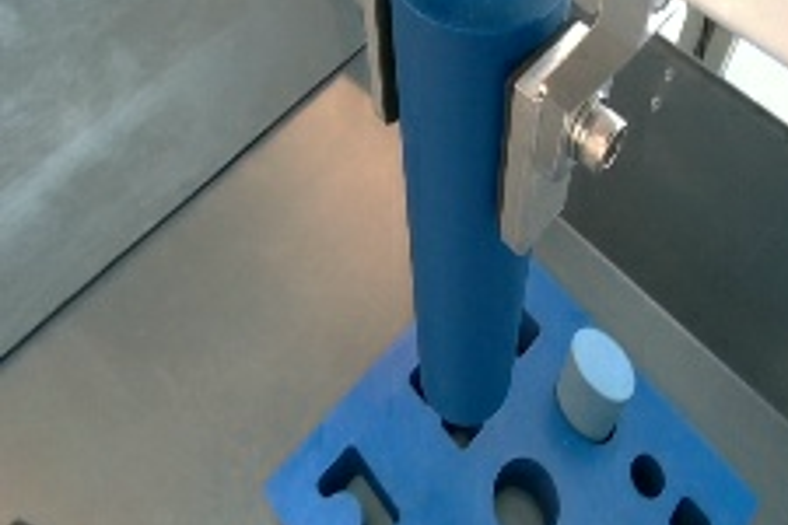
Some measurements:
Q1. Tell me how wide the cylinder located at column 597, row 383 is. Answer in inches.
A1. 1.7

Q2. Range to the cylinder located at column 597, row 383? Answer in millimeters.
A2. 332

